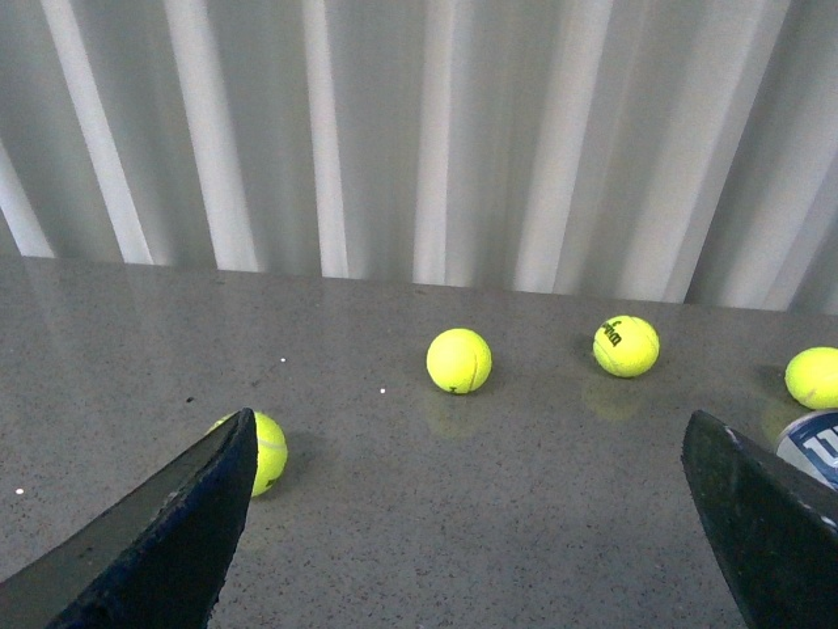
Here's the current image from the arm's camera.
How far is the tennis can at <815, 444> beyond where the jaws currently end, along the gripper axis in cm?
20.7 cm
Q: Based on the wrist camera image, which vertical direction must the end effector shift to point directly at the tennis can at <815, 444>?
down
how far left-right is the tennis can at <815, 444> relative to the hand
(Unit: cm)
right 28.3 cm
